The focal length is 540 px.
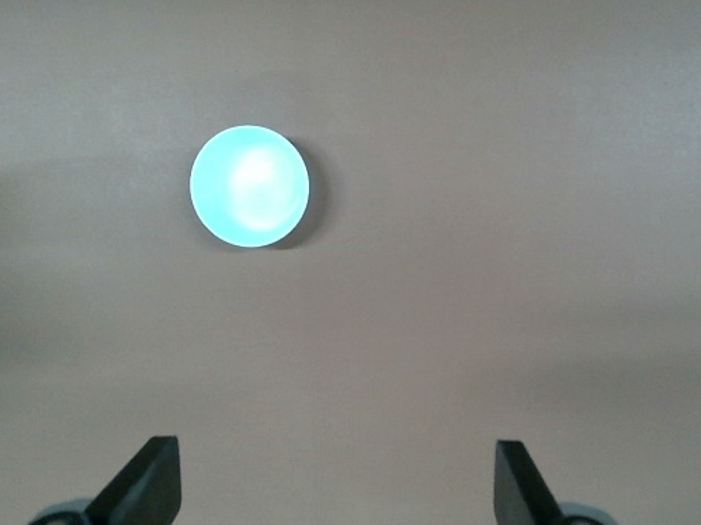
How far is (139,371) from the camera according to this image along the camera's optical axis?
0.618m

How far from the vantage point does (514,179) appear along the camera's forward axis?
0.551 m

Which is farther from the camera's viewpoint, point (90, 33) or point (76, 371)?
point (76, 371)

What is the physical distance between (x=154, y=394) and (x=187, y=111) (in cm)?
31.7

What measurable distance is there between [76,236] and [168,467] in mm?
529

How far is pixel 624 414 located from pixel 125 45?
66.8 centimetres

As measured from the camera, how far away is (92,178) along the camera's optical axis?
0.595 metres

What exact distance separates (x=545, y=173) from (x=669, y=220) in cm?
14.0

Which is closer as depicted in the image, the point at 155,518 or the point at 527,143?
the point at 155,518

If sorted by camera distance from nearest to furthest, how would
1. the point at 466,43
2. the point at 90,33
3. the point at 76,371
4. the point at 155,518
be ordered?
the point at 155,518
the point at 466,43
the point at 90,33
the point at 76,371

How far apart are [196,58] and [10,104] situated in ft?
0.695

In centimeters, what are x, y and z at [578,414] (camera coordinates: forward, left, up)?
(57.5, -25.0, -16.7)

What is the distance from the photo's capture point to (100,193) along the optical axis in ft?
1.955

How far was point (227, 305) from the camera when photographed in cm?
59.8

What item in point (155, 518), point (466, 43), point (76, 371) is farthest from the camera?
point (76, 371)

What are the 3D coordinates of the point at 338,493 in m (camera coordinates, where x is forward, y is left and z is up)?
(0.614, 0.013, -0.264)

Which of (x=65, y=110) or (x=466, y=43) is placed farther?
(x=65, y=110)

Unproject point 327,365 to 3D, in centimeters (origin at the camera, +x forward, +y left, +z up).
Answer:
(59.5, 2.4, -11.3)

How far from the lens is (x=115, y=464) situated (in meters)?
0.636

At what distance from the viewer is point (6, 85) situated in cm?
59.1

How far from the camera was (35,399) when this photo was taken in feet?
2.081

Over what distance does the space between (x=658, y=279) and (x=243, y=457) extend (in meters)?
0.498

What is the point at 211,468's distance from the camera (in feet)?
2.049
